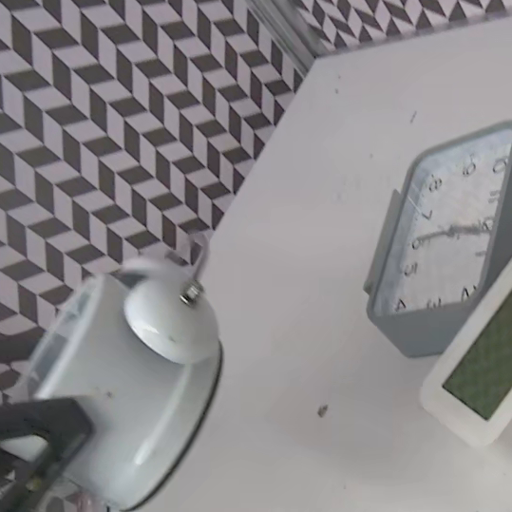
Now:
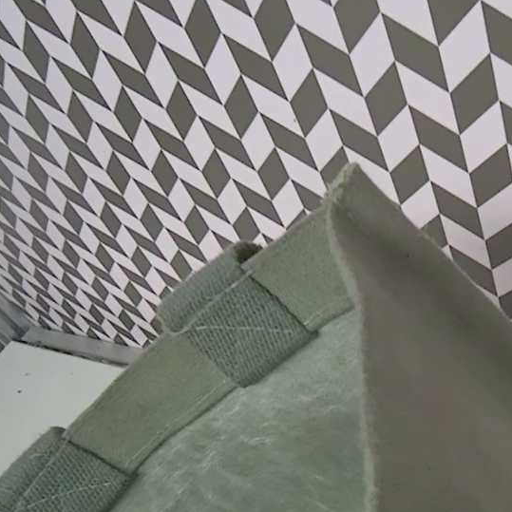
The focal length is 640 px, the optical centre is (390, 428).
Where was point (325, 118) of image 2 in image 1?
out of view
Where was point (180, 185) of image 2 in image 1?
out of view
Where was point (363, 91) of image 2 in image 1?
out of view
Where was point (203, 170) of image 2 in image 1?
out of view
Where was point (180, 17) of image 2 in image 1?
out of view
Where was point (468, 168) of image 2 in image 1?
out of view
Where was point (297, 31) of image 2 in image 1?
out of view
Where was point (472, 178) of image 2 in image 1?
out of view
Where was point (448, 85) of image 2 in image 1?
out of view
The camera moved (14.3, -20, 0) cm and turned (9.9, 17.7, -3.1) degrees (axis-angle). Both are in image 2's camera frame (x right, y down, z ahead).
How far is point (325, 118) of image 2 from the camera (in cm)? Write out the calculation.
Same point in image 1: out of view, so can't triangulate
Depth by eye ≈ 33.7 cm
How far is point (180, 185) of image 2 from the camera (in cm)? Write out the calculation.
Same point in image 1: out of view, so can't triangulate
Depth by eye ≈ 43.8 cm
